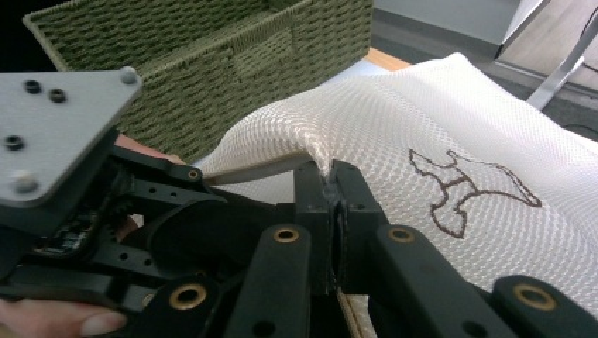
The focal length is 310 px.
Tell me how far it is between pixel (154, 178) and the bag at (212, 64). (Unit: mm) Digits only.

183

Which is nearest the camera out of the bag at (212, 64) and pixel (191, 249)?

pixel (191, 249)

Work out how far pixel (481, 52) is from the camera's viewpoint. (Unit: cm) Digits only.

150.6

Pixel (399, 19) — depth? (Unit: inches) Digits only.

67.2

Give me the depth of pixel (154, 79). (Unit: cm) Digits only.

27.8

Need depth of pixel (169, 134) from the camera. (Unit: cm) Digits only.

31.9

